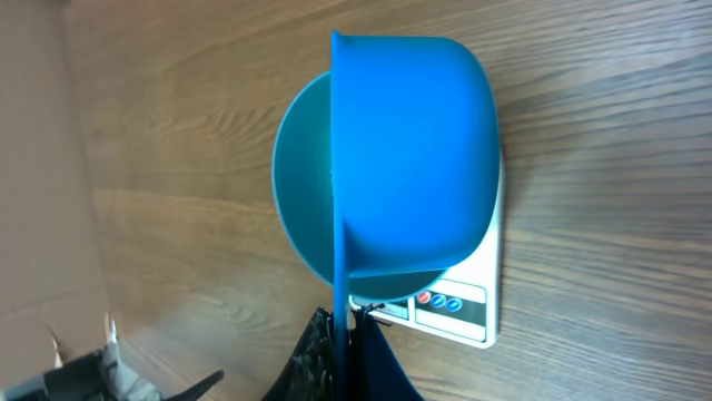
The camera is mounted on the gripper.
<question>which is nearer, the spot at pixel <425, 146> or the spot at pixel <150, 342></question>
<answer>The spot at pixel <425, 146>, I think.</answer>
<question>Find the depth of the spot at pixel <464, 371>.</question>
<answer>The spot at pixel <464, 371> sits about 34.1 cm away.</answer>
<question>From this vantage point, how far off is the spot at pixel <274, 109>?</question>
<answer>42.9 cm, roughly.</answer>
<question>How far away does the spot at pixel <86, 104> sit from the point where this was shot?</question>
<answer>Depth: 74.1 cm.</answer>
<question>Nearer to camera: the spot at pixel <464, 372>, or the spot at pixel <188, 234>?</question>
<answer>Pretty sure it's the spot at pixel <464, 372>.</answer>
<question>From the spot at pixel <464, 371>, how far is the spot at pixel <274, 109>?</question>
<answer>roughly 34.7 cm</answer>
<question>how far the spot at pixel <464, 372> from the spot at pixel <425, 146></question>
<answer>approx 31.8 cm</answer>
